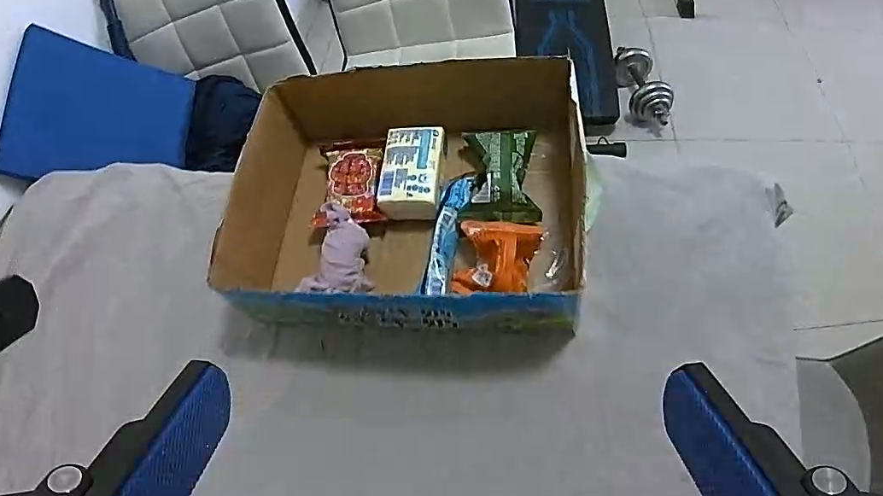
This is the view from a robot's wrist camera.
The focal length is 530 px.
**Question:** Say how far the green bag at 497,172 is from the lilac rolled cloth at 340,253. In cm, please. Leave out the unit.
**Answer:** 16.8

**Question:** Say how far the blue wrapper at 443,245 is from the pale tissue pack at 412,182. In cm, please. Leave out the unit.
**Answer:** 7.2

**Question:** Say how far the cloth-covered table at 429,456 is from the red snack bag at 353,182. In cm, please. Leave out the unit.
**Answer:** 28.8

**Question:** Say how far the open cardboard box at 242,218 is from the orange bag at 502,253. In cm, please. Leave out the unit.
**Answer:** 25.6

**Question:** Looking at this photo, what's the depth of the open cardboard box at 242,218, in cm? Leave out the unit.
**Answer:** 49.4

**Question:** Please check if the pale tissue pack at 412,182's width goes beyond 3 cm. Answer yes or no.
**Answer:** Yes.

